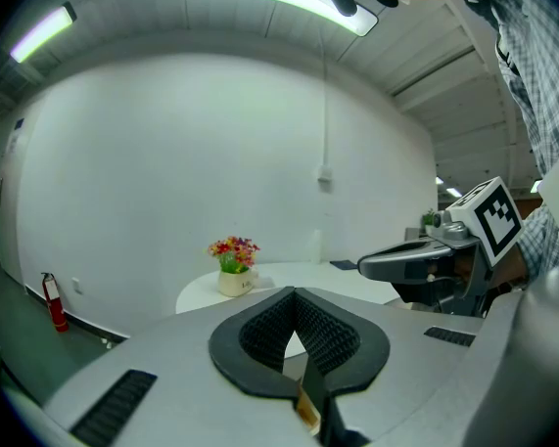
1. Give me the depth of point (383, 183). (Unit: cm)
106.1 cm
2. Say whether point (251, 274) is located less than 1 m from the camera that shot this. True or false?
true
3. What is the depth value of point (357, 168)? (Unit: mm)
982 mm
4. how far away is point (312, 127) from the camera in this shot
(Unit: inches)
34.5 in
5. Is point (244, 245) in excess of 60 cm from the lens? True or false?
false
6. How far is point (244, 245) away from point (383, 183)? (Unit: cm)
122.1 cm
